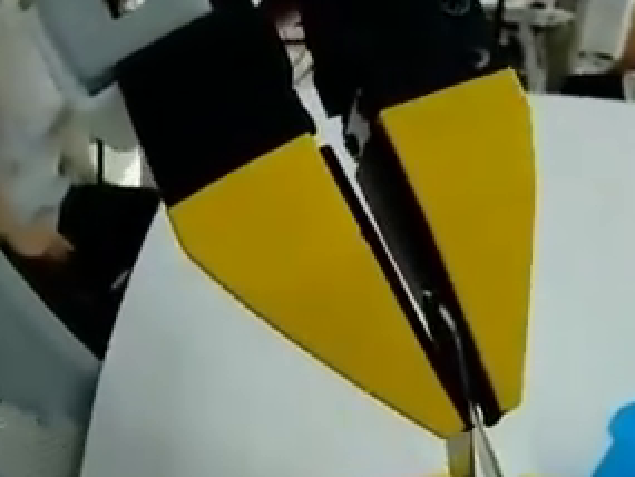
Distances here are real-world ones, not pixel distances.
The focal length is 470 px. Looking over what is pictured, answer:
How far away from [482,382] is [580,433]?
0.654ft

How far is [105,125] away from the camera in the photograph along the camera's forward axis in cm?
6.1

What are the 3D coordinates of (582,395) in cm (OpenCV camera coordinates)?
(14.4, 9.1, 22.4)

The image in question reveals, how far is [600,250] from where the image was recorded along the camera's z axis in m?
0.330

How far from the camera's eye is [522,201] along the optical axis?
56 millimetres

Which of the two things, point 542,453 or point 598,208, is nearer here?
point 542,453

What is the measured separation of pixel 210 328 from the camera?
29.5 centimetres

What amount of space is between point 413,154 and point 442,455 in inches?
7.77

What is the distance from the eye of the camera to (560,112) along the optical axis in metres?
0.596

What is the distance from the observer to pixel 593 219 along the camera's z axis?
368 mm

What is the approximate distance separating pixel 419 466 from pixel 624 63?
5.888 ft

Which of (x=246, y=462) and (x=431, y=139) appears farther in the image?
(x=246, y=462)

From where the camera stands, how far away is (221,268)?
0.186 ft

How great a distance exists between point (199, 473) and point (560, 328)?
0.232 meters

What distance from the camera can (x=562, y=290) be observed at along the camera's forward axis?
297mm

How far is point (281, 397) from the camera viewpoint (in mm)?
249

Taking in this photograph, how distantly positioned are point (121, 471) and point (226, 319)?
0.395 feet

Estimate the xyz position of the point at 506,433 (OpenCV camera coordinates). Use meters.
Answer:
(0.092, 0.102, 0.214)

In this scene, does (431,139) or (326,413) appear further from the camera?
(326,413)

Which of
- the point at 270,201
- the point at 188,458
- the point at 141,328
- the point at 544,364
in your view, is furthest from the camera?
the point at 141,328

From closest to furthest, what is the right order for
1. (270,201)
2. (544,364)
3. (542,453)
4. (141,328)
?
(270,201) → (542,453) → (544,364) → (141,328)

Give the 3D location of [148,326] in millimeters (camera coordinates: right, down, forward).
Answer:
(-117, 56, 300)

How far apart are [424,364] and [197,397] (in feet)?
0.732
